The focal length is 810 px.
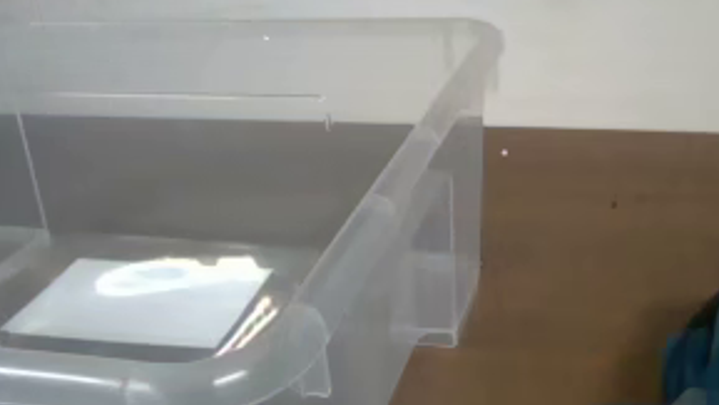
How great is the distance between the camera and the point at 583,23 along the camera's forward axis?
1.868 ft

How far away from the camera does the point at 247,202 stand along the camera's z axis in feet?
1.580

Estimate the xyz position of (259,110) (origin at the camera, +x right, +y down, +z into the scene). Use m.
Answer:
(-0.050, -0.049, 0.449)

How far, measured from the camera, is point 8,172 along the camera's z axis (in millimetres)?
532

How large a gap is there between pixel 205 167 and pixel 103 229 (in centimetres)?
9.4

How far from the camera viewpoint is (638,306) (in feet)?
1.307

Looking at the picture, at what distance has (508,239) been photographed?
1.559 feet

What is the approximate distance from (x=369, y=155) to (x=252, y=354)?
25.9 cm

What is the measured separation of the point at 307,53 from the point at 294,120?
38mm

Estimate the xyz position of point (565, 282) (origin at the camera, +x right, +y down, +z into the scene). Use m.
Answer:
(0.113, 0.043, 0.426)

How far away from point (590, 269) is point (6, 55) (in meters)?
0.348

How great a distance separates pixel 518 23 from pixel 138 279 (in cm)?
31.4

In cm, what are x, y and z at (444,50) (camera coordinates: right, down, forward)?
(4.2, -7.4, 39.6)

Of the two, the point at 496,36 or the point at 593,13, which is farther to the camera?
the point at 593,13

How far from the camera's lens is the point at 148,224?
1.694 feet

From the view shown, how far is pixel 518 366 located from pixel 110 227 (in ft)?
0.918

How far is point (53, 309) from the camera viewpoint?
0.471 meters

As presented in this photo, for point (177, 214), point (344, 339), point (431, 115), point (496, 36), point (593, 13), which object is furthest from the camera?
point (593, 13)

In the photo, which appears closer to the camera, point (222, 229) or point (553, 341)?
point (553, 341)

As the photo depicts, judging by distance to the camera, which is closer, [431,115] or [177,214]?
[431,115]

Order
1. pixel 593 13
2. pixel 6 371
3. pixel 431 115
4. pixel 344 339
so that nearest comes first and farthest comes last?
pixel 6 371, pixel 344 339, pixel 431 115, pixel 593 13

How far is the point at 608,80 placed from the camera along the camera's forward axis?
0.582 meters

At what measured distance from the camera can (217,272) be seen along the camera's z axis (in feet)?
1.579
